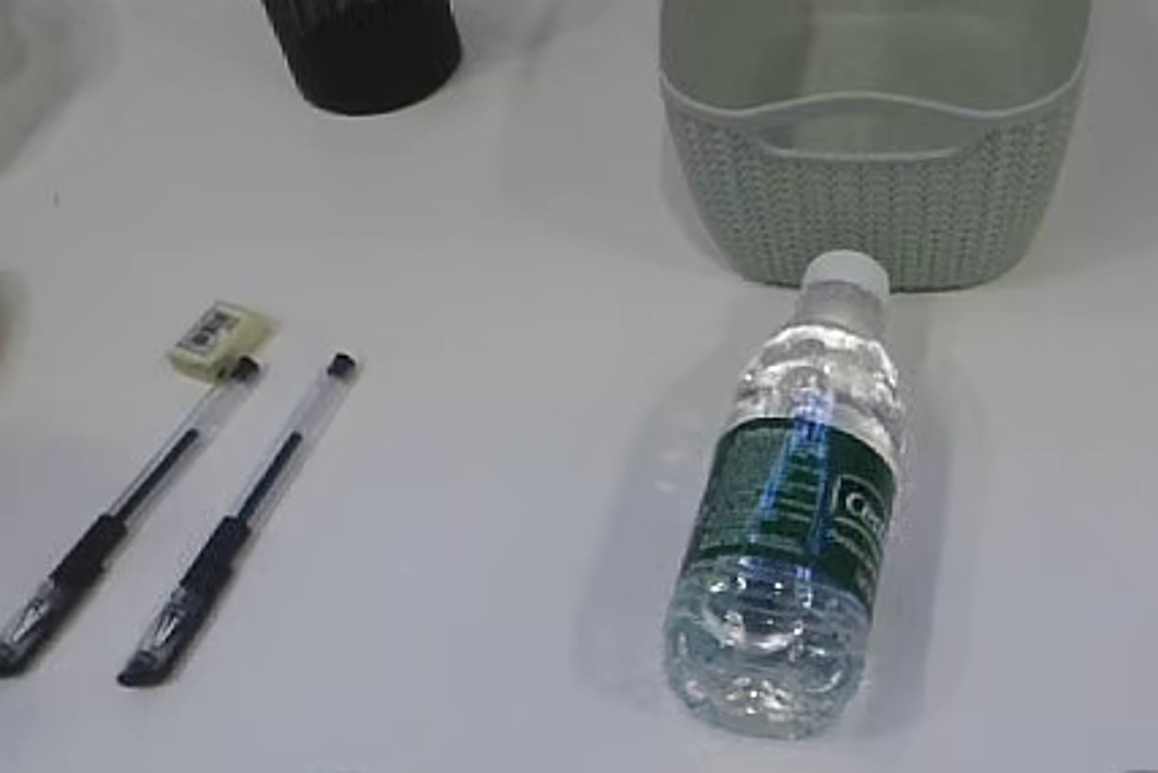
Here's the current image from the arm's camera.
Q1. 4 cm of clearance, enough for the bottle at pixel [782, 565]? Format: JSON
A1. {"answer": false}

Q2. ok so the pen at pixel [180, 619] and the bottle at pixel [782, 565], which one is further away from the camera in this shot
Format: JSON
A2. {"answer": "pen"}

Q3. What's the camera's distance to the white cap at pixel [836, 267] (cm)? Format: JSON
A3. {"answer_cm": 46.9}

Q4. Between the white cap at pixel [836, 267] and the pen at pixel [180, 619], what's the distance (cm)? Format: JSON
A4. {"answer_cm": 25.5}

